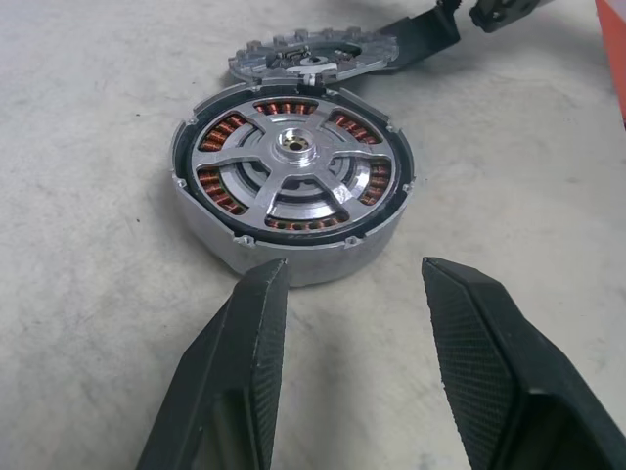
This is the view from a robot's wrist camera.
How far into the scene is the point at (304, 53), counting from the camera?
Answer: The point at (304, 53) has a depth from the camera of 18 cm.
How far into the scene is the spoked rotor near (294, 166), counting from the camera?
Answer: The spoked rotor near (294, 166) has a depth from the camera of 13 cm.
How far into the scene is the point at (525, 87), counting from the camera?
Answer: The point at (525, 87) has a depth from the camera of 20 cm.
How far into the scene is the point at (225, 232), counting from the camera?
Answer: The point at (225, 232) has a depth from the camera of 11 cm.
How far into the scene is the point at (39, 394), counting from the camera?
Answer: The point at (39, 394) has a depth from the camera of 10 cm.
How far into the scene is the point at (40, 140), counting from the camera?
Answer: The point at (40, 140) has a depth from the camera of 15 cm.
